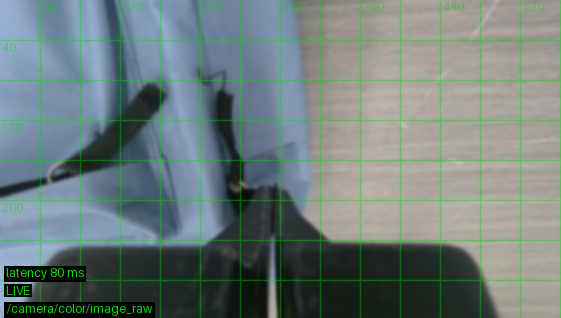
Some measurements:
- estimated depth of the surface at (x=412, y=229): 0.237 m
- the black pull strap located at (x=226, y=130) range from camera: 0.172 m
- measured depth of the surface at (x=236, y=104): 0.180 m
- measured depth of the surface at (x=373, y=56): 0.195 m
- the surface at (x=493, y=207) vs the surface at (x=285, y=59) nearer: the surface at (x=285, y=59)
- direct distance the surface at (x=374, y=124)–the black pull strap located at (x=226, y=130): 0.102 m
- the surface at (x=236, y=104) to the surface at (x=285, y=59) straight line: 0.041 m
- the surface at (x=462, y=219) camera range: 0.234 m
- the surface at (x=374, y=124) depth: 0.210 m
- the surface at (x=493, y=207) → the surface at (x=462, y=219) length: 0.024 m
